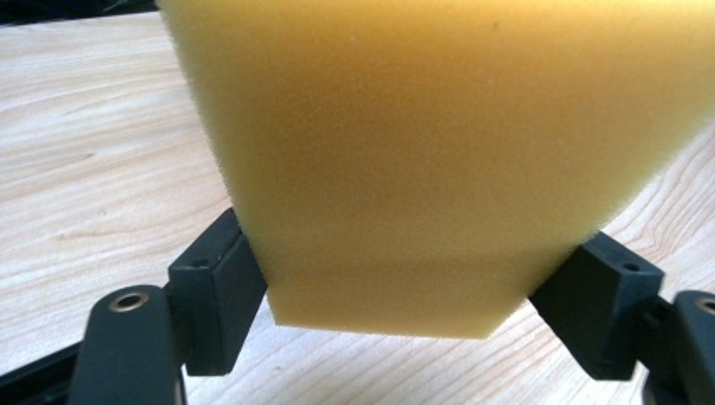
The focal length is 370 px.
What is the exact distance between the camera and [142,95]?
0.268 meters

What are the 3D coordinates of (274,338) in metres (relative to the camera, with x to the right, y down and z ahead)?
(-0.040, 0.065, 0.175)

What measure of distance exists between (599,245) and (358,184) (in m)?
0.053

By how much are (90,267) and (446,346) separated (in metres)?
0.184

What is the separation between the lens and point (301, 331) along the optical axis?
0.585ft

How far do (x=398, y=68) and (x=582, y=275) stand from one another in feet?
0.197

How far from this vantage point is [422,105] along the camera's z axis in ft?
0.130

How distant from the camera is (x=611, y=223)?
25.5 centimetres

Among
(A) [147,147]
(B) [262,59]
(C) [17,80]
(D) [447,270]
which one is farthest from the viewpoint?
(C) [17,80]

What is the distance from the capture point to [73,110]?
0.815 ft

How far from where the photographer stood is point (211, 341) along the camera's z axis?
0.067m

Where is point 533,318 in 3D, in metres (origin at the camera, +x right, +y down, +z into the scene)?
(0.097, 0.063, 0.200)

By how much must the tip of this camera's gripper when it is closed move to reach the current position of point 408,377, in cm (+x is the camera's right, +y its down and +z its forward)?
(1.5, 7.5, 5.9)

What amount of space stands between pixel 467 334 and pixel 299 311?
0.150ft

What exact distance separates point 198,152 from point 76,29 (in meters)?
0.188

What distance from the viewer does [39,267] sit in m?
0.179

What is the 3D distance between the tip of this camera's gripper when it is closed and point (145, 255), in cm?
14.5

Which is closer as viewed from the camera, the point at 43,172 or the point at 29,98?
the point at 43,172

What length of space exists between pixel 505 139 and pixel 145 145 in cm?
25.1

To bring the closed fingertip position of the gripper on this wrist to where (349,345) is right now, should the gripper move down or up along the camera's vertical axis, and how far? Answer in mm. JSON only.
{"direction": "down", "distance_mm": 62}

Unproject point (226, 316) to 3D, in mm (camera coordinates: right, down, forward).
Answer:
(-24, 21, 67)

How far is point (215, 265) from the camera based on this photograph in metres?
0.063

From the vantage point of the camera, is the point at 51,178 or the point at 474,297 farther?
the point at 51,178

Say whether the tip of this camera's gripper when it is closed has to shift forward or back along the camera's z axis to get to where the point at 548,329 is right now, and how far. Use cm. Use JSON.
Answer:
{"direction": "forward", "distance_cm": 8.4}

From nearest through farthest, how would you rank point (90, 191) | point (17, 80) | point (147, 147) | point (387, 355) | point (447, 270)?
point (447, 270) → point (387, 355) → point (90, 191) → point (147, 147) → point (17, 80)

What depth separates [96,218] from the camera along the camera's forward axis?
200 millimetres

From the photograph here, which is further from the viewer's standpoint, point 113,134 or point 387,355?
point 113,134
